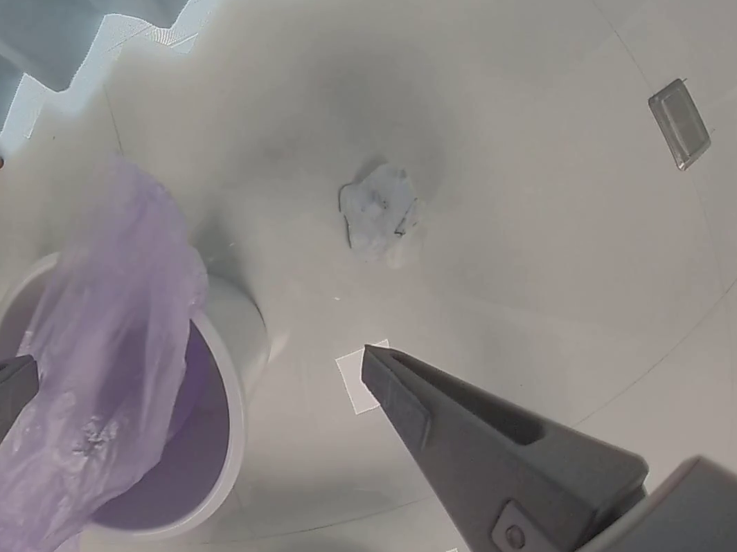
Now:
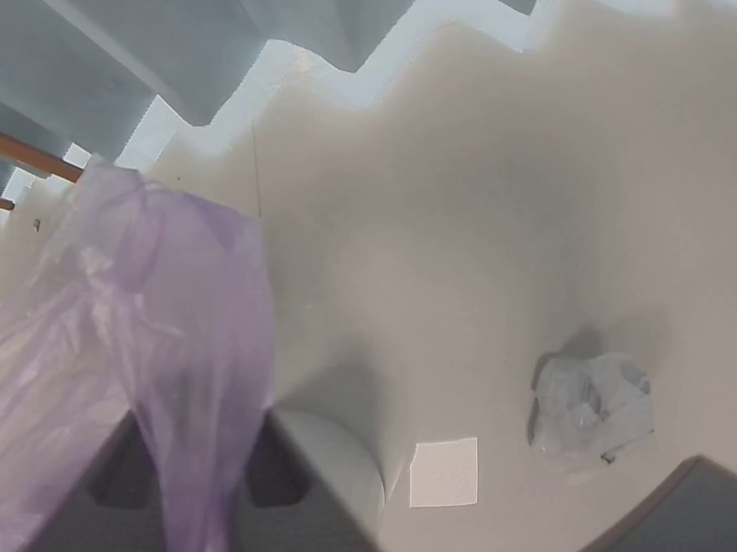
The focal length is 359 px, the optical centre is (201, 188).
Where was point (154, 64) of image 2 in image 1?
[19, 46]
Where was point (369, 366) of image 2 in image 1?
[222, 227]
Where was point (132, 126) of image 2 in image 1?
[8, 102]
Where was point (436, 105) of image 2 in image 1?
[231, 38]
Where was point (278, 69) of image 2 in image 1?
[117, 35]
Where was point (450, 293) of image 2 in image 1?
[264, 161]
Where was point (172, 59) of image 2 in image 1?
[32, 40]
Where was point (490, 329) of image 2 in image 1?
[298, 178]
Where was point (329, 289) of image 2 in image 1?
[180, 182]
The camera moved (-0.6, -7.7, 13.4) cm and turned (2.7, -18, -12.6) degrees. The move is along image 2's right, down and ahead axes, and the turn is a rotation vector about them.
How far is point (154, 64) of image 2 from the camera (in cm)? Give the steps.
In image 1: (19, 46)
Lens distortion: too large to triangulate
Estimated depth: about 39.8 cm
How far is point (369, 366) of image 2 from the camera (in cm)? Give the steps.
In image 1: (222, 227)
Lens distortion: too large to triangulate
Estimated depth: about 30.6 cm
